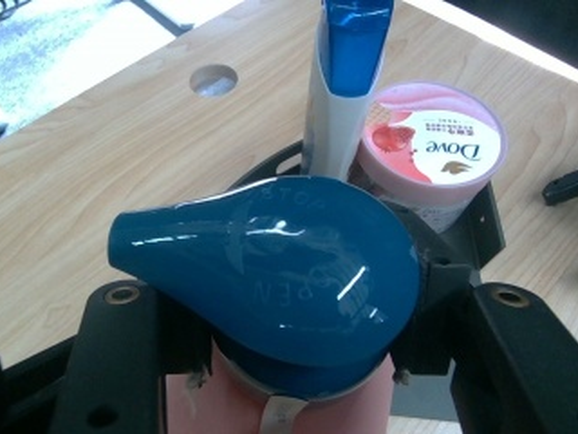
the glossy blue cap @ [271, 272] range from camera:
7 cm
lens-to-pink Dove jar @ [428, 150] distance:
26 cm
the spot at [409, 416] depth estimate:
24 cm
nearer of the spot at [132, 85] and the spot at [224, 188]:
the spot at [224, 188]
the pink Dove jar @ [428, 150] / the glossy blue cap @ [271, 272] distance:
22 cm
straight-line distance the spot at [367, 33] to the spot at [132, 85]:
30 cm
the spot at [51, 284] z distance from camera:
28 cm
